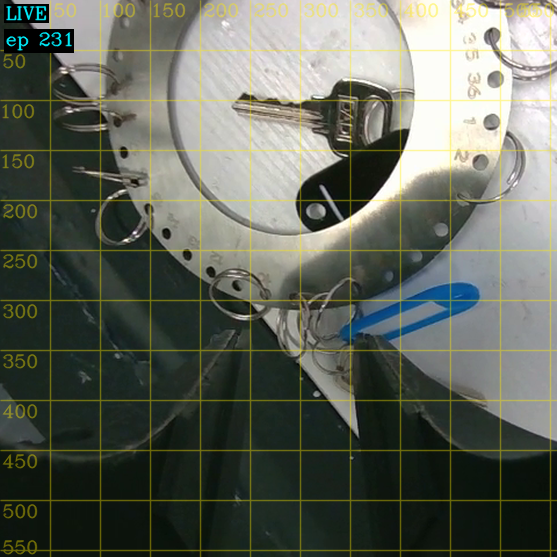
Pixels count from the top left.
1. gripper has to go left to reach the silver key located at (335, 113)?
no
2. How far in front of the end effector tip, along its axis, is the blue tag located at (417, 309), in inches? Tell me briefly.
Approx. 0.8 in.
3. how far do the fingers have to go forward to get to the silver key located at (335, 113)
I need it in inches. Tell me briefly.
2.4 in along the approach axis.
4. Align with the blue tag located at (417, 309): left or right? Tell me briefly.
That's right.
